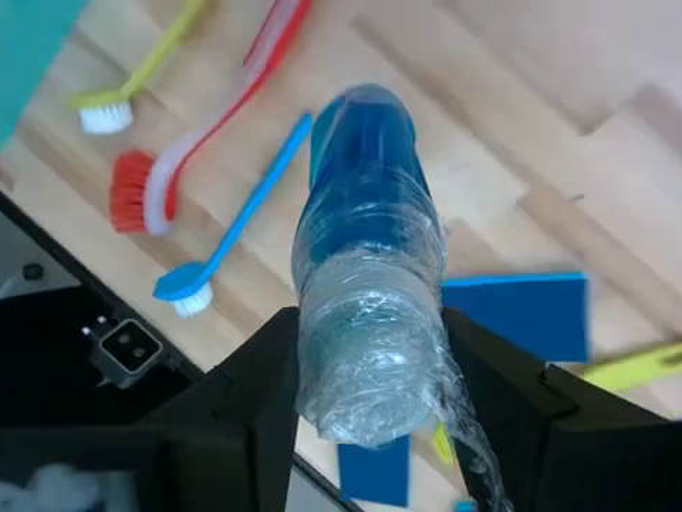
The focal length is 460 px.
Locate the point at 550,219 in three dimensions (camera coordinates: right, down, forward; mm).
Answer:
(135, -24, 301)

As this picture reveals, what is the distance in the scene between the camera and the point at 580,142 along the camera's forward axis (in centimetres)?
27.9

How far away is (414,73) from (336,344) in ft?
0.817

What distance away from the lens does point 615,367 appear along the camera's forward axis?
1.048 ft

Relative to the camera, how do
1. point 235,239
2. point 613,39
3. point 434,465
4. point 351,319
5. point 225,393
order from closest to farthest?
point 225,393
point 351,319
point 613,39
point 235,239
point 434,465

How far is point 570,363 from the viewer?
328 millimetres

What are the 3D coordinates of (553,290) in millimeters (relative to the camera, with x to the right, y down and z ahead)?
(140, 23, 307)

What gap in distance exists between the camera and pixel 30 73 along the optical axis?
36.9cm

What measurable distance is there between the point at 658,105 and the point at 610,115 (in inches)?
0.95

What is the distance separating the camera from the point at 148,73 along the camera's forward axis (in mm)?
325

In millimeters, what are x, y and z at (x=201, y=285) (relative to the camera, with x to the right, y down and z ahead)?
(-114, 23, 374)

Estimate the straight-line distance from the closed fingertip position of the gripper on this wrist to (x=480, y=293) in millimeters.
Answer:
229

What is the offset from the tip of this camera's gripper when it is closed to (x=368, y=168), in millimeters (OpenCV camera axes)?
(-1, -41, 17)

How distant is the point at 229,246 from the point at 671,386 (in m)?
0.333

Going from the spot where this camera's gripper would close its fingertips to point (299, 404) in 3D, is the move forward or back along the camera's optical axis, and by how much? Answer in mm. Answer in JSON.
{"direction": "back", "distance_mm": 21}

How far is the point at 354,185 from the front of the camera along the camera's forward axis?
0.398 feet

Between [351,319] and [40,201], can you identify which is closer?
[351,319]

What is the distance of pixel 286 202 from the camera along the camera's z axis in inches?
13.71

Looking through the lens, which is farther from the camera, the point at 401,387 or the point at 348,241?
the point at 348,241

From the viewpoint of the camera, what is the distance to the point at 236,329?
0.409 meters

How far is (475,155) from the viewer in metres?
0.299

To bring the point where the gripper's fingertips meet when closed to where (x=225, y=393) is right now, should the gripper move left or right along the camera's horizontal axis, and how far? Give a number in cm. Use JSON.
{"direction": "left", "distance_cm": 2.5}

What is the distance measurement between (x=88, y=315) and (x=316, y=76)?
1.003 ft

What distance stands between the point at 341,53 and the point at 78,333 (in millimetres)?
335

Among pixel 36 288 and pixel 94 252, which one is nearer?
pixel 94 252

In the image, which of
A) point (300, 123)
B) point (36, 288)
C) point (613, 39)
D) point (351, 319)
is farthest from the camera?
point (36, 288)

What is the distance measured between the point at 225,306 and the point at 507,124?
0.873 feet
